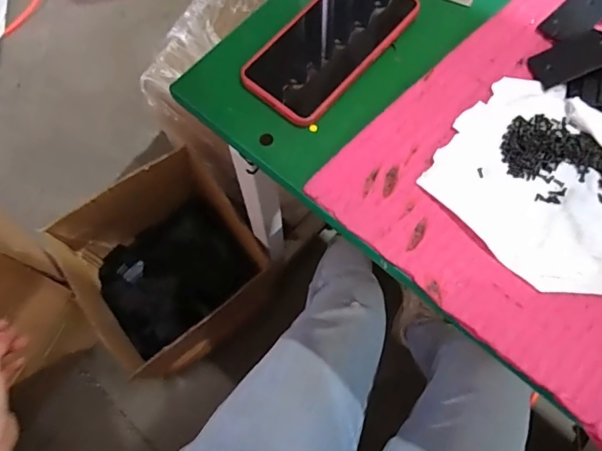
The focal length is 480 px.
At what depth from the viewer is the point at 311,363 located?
575 mm

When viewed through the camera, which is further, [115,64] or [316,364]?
[115,64]

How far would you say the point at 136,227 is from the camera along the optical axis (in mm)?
1094

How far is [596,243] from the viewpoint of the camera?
0.355 m

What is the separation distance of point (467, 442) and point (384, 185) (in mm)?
338

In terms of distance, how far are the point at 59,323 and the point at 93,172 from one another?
1.968 feet

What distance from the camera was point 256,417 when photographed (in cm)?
54.2

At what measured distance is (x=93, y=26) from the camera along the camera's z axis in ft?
4.592

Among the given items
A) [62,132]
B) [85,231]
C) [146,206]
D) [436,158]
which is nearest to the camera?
[436,158]

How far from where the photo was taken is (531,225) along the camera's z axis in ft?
1.190

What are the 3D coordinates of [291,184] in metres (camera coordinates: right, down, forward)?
(-0.008, -0.033, 0.382)

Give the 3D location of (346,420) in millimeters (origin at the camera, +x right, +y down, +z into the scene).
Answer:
(54, 230, 563)

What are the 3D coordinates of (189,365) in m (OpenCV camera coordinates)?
(-0.234, 0.295, 1.007)

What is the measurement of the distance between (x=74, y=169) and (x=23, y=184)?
13.2 centimetres

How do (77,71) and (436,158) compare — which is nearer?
(436,158)

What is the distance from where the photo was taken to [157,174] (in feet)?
3.219

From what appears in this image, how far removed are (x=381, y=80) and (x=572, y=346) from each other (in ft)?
0.841

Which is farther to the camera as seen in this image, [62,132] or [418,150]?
[62,132]

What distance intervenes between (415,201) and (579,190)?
12.6cm

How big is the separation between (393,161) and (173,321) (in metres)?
0.827

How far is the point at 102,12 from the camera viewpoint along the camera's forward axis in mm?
1418

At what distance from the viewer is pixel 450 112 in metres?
0.393

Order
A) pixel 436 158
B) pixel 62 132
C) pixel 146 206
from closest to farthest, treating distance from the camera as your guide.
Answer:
pixel 436 158
pixel 146 206
pixel 62 132
